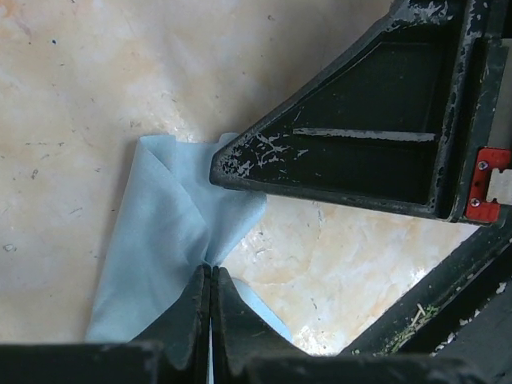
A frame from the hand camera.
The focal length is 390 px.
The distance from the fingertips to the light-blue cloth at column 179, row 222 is 3 cm.
